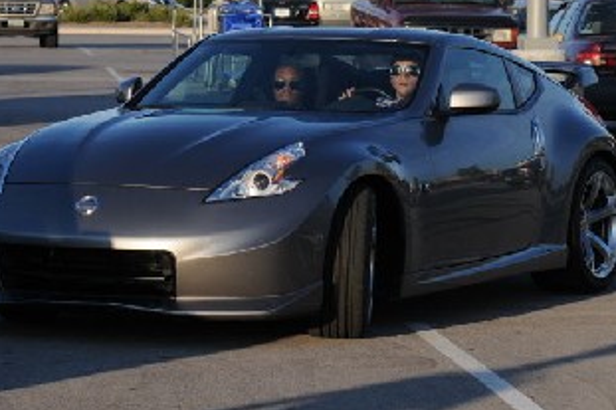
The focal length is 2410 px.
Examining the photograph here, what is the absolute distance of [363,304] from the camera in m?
10.7

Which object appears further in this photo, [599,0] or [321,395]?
[599,0]

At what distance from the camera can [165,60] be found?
44.1 metres

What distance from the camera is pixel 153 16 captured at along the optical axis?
69.9m

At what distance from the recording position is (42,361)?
10096mm

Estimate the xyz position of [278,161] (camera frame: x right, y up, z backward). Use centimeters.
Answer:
(-13, 19, -1066)

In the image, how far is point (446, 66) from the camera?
12.1 m

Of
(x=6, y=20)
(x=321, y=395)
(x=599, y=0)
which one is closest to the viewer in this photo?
(x=321, y=395)

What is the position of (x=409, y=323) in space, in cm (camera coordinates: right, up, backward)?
(48, -56, -1143)

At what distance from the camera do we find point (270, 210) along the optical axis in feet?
34.3

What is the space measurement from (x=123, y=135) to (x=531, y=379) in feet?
7.86

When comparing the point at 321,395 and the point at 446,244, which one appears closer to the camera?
the point at 321,395

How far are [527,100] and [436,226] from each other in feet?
4.72

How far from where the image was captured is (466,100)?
11.6m

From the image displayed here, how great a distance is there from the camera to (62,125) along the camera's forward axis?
1144cm

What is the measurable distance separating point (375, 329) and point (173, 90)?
72.5 inches

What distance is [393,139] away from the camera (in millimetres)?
11298

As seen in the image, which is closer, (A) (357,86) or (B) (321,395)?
(B) (321,395)

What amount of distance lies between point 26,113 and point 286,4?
3240cm

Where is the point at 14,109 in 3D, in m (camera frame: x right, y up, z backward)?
(-3.40, 1.10, -27.87)

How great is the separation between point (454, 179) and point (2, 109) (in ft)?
55.1

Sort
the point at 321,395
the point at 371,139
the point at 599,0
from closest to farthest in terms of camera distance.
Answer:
the point at 321,395
the point at 371,139
the point at 599,0

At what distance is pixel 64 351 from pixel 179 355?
1.65ft
